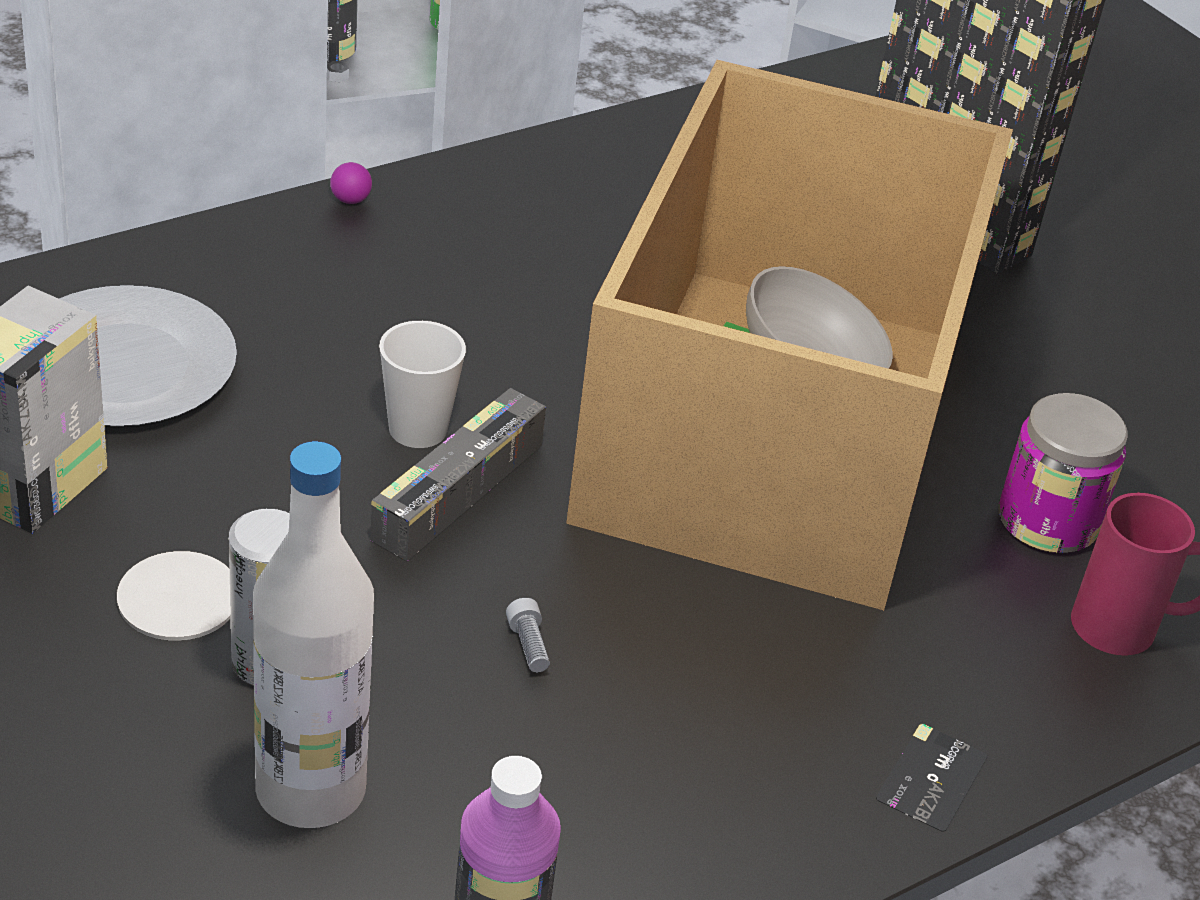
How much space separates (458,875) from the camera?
4.334ft

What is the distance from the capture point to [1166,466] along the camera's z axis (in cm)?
180.6

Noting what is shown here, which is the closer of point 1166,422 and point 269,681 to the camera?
point 269,681

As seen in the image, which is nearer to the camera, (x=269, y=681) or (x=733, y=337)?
(x=269, y=681)

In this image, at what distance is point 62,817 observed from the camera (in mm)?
1409

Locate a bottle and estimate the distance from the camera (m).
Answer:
[312, 657], 1.314 m

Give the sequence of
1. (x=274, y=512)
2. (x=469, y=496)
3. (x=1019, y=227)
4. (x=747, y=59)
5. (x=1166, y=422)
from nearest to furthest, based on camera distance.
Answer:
(x=274, y=512) < (x=469, y=496) < (x=1166, y=422) < (x=1019, y=227) < (x=747, y=59)

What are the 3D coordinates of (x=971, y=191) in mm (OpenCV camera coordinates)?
(320, -223, 1811)

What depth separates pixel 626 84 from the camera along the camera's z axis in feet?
12.451

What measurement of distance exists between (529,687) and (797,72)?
3.116 ft

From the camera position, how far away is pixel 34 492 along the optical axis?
1.587 metres

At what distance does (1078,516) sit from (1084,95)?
0.751m

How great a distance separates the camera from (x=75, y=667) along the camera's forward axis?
151.1 centimetres

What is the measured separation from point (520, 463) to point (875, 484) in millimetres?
315

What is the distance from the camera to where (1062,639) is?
1633mm

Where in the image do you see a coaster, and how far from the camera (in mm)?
(176,595), 1569 mm

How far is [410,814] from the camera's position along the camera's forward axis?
144.1 centimetres

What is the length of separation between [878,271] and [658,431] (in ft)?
1.280

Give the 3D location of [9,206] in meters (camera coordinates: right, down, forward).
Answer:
(-0.936, -0.386, 3.329)
